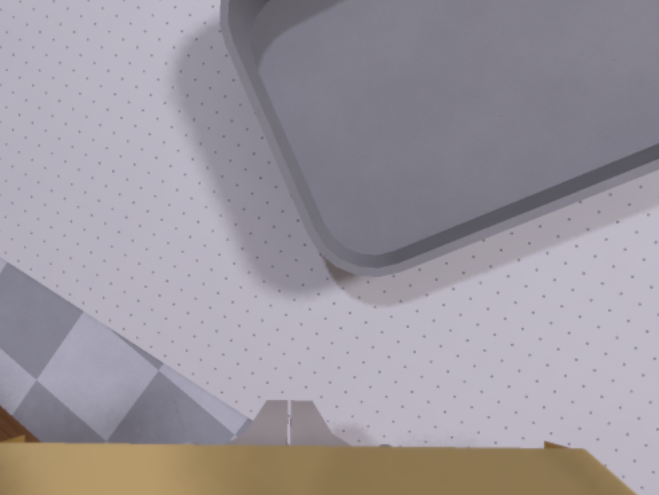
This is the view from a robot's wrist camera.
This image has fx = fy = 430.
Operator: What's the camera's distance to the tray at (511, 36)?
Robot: 18.7 cm
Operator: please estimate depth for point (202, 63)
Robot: 20.4 cm
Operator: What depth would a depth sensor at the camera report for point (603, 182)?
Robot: 16.1 cm
